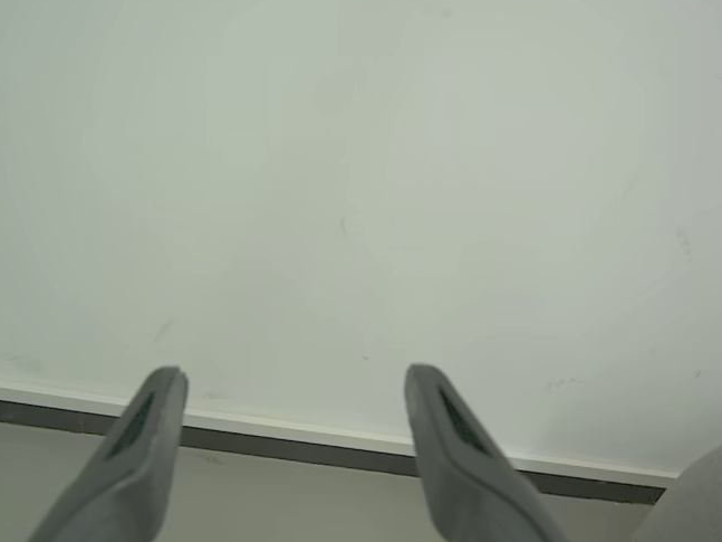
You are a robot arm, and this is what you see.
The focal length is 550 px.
Operator: Could you estimate how far the point at 40,117 is from the camera?
Robot: around 21.9 inches
Operator: Find the distance between the point at 658,196 and the camera.
Robot: around 27.4 inches
Operator: Which lies at the greater depth: the point at 335,491 or the point at 130,211?
Robot: the point at 335,491
Operator: What's the distance to the point at 148,212 from the camera position?
Robot: around 24.1 inches
Operator: Does the gap between the lens and the point at 586,373 exceed 48 inches?
Robot: no
Operator: From the camera, how far is the point at 200,149?
Robot: around 23.4 inches
Operator: Calculate the distance from the point at 200,149 to the point at 658,196.
Robot: around 20.9 inches
Operator: Measure the straight-line distance from the point at 148,212 to the point at 130,211.
Robot: around 0.9 inches
